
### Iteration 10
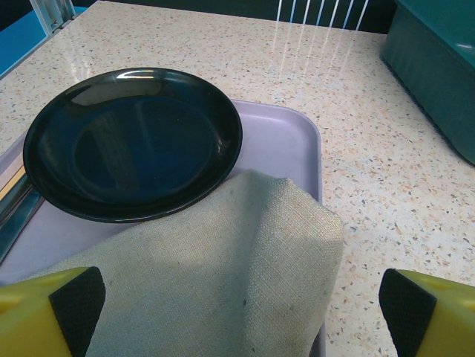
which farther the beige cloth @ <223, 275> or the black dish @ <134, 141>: the black dish
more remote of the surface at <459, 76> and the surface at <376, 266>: the surface at <459, 76>
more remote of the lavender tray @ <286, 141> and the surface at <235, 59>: the surface at <235, 59>

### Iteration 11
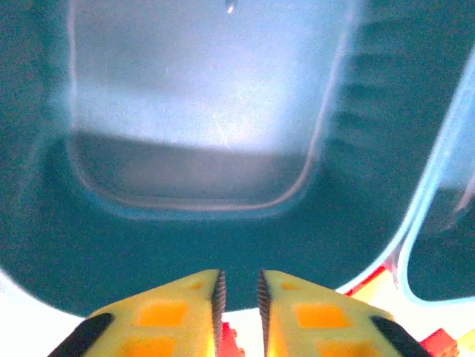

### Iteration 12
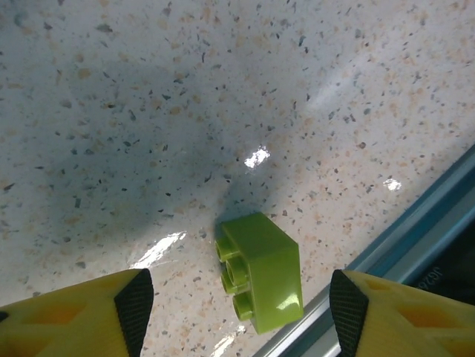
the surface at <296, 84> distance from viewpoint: 118 mm

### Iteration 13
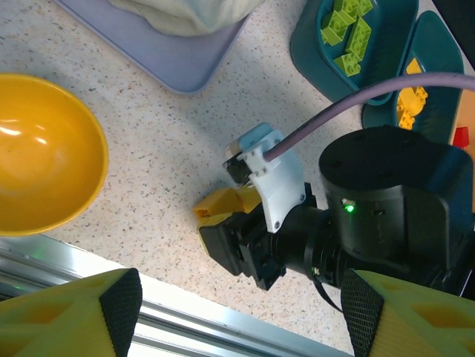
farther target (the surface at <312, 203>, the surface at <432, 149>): the surface at <312, 203>
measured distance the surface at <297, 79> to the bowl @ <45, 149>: 316 mm
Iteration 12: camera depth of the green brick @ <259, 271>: 97 mm
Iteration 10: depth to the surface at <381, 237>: 191 mm
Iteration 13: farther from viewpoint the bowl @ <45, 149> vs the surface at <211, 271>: the surface at <211, 271>
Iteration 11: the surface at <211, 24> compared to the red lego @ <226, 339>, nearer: the surface at <211, 24>
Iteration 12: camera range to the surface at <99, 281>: 78 mm
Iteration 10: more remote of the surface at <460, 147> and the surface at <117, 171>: the surface at <460, 147>
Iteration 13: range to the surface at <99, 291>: 72 mm
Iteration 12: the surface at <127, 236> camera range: 110 mm
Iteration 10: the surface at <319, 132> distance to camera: 236 mm
